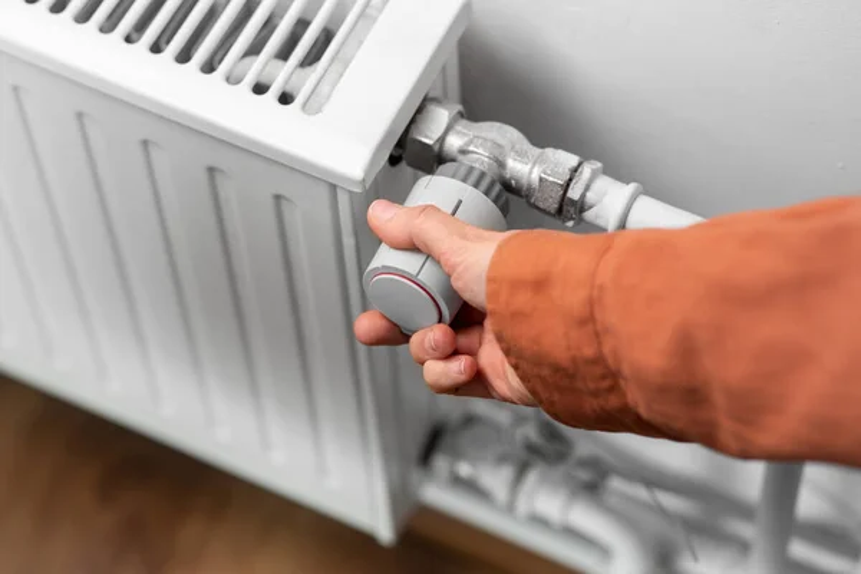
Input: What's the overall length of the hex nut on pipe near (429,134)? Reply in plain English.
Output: 3.6cm.
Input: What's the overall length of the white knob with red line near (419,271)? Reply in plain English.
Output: 8.1cm.
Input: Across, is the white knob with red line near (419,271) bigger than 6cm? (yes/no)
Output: no
